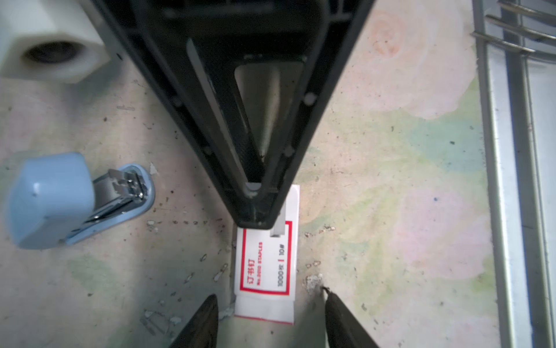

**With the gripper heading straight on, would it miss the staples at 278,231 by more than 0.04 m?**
No

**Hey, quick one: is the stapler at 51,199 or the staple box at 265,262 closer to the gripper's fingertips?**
staple box

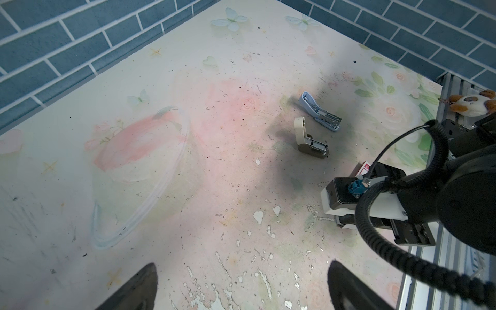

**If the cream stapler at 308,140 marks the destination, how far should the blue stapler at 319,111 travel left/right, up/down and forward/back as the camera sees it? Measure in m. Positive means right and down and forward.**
[-0.041, 0.068, -0.043]

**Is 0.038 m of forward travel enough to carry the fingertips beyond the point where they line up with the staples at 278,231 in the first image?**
Yes

